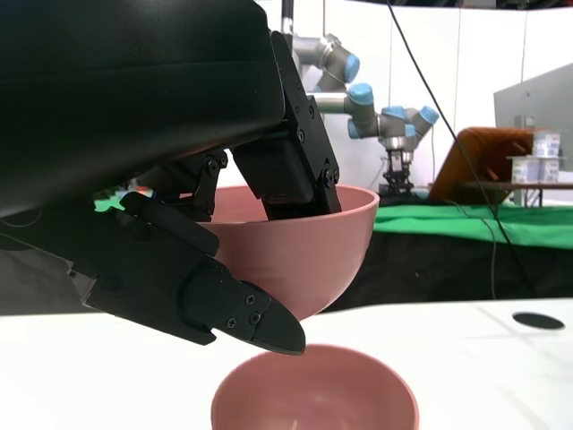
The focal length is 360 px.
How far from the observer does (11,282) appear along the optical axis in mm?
699

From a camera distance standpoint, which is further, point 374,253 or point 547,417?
point 374,253

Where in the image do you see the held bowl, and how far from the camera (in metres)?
[304,255], 0.128 metres

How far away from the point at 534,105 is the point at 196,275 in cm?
150.9

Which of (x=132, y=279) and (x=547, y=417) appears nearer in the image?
(x=132, y=279)

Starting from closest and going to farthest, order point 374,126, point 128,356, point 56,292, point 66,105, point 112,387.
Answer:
point 66,105
point 112,387
point 128,356
point 56,292
point 374,126

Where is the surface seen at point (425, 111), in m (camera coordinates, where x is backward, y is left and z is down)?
(-1.315, -0.500, -0.385)

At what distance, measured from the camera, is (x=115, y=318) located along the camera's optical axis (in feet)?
1.65

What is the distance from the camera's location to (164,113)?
0.06 metres

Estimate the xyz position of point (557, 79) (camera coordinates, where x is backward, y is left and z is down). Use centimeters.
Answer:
(-115.5, -87.5, -44.7)

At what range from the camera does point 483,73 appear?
1929mm

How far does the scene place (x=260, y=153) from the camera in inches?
4.64

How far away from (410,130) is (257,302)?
126.7 cm

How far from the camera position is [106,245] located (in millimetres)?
79

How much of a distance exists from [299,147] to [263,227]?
0.03 metres

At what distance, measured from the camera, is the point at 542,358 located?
15.02 inches

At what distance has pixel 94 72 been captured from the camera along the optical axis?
0.179 ft

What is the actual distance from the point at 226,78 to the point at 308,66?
1731mm
